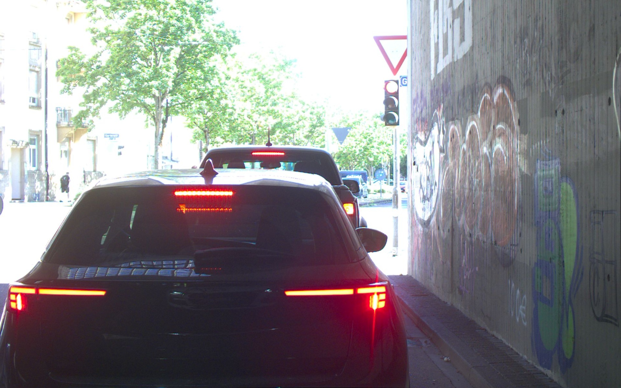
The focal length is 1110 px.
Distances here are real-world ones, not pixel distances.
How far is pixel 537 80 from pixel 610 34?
5.90ft

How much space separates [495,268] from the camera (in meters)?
9.96

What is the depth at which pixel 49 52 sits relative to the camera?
197 feet

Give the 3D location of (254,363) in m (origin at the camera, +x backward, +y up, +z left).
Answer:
(-4.31, -0.67, 0.21)

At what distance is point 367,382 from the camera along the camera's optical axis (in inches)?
170

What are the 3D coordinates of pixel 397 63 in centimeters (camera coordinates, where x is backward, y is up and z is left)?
(-1962, 223, -157)

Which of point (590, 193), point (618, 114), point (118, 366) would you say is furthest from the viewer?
point (590, 193)

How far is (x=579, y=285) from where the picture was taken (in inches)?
281

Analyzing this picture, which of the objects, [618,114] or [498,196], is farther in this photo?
[498,196]

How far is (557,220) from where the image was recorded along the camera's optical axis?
7681 mm

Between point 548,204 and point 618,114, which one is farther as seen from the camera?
point 548,204

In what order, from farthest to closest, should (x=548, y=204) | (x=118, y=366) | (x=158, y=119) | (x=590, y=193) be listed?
(x=158, y=119), (x=548, y=204), (x=590, y=193), (x=118, y=366)

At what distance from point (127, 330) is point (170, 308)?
190 millimetres

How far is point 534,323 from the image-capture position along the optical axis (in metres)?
8.35

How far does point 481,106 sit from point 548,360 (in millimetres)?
3404

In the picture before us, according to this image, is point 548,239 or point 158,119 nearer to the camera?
point 548,239

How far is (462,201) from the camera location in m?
11.8

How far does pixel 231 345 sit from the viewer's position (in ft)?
14.1

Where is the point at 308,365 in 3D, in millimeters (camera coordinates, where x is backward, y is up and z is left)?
(-4325, -680, 2)

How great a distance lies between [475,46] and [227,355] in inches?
288

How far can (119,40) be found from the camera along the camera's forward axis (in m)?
59.9

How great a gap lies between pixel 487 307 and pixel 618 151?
4.34 m

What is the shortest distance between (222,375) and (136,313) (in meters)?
0.41
